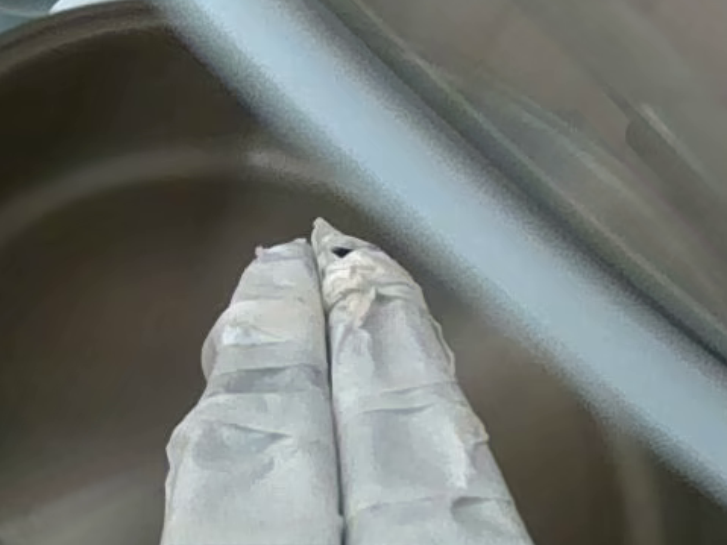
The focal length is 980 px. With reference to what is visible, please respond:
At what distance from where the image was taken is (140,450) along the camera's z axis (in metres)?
0.367

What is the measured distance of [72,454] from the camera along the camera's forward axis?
355 millimetres

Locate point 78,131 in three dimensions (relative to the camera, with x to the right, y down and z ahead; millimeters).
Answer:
(-119, -59, 397)

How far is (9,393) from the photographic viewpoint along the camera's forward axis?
355 millimetres

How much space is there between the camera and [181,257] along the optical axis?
42.3cm

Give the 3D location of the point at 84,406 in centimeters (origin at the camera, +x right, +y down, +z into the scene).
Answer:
(-10.9, 5.2, 36.9)

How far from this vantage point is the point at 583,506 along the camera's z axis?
15.82 inches

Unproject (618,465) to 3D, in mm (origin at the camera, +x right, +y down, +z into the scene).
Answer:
(102, 79, 411)

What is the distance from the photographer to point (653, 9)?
0.501m

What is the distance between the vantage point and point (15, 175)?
1.236 ft

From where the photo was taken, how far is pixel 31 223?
391 mm

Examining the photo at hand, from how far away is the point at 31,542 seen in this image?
1.071 feet
